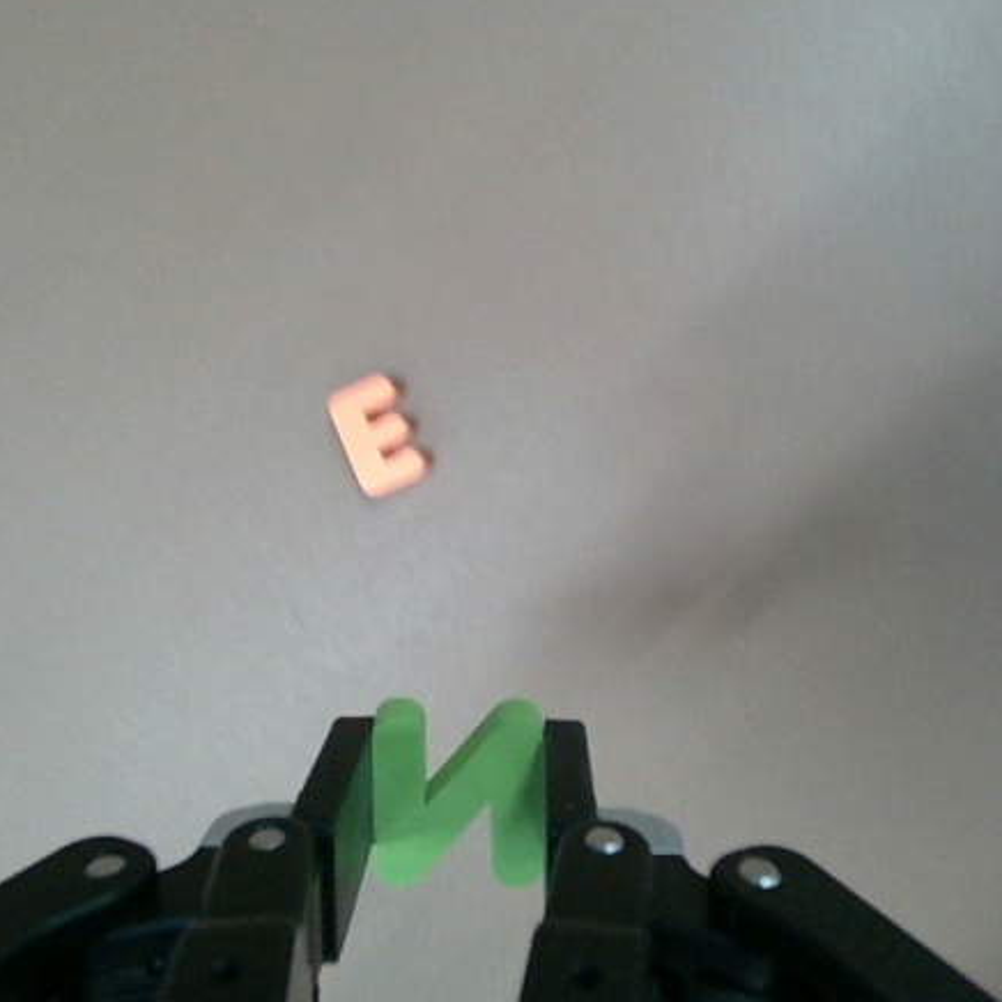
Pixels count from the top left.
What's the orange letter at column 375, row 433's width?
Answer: It measures about 2.0cm.
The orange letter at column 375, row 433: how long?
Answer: I'd say 3.4cm.
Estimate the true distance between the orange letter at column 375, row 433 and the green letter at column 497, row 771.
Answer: About 13.3cm apart.
